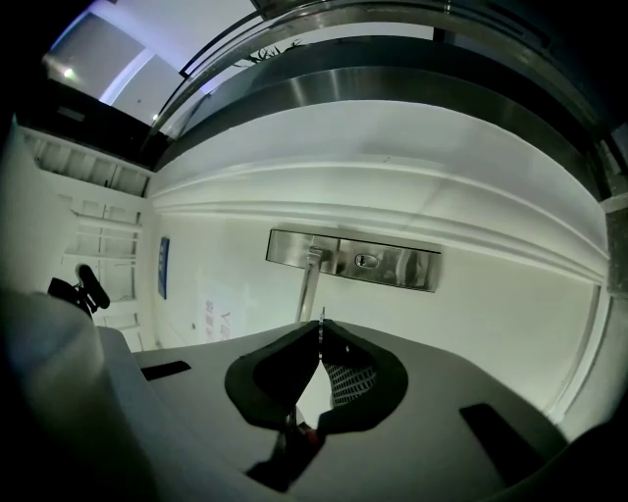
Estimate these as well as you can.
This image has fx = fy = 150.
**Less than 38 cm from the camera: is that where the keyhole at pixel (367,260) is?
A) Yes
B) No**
A)

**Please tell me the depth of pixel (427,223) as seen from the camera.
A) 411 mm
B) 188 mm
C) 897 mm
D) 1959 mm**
B)

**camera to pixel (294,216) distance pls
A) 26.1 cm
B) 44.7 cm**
A)

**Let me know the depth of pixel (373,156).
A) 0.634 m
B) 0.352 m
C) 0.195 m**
C)

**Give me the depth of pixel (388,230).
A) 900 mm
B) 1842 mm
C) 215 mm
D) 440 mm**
C)

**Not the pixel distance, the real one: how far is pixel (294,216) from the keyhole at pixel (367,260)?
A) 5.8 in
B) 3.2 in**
A)

